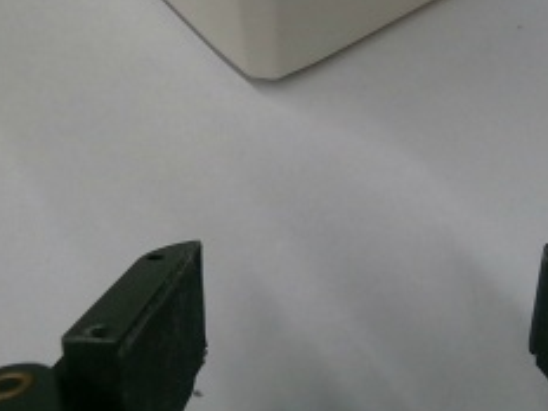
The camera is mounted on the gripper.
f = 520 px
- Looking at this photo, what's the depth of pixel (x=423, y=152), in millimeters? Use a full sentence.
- The distance from the camera to pixel (x=423, y=152) is 176 millimeters.
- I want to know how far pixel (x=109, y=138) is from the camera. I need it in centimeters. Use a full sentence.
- The camera is separated from pixel (x=109, y=138) by 18.2 centimeters.
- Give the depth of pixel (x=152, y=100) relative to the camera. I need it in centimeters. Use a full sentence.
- Pixel (x=152, y=100) appears at a camera distance of 19.0 centimeters.
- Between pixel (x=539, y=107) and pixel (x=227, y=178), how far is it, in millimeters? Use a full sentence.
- The direct distance between pixel (x=227, y=178) and pixel (x=539, y=107) works out to 118 millimeters.
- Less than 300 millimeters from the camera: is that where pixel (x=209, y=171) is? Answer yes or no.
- yes
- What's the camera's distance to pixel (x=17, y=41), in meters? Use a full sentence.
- The z-distance from the camera to pixel (x=17, y=41) is 0.208 meters.
